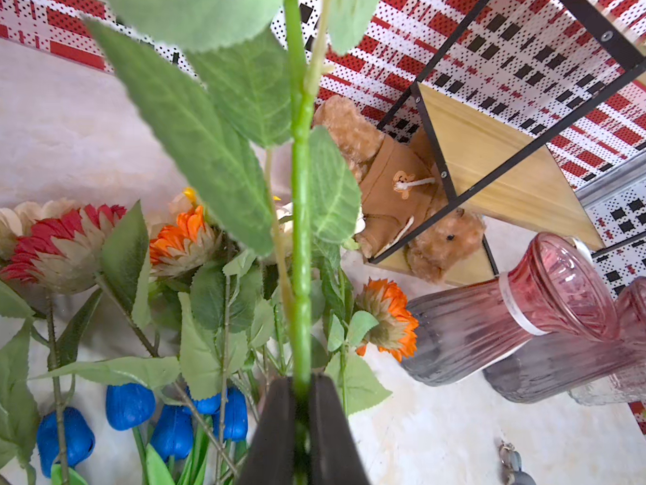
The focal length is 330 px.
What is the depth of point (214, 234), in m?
0.32
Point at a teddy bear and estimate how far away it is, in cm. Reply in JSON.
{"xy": [392, 168], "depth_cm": 46.6}
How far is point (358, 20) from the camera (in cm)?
8.2
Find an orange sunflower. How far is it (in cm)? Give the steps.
Location: (383, 299)
Opposite edges: (378, 280), (398, 360)
Size in the image = sqrt((398 - 378)**2 + (360 - 280)**2) = 82 px
Physical size ~ 9.9 cm
Distance from the camera = focal length * physical size / size in the image = 330 * 9.9 / 82 = 39.8 cm
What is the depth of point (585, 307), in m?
0.32
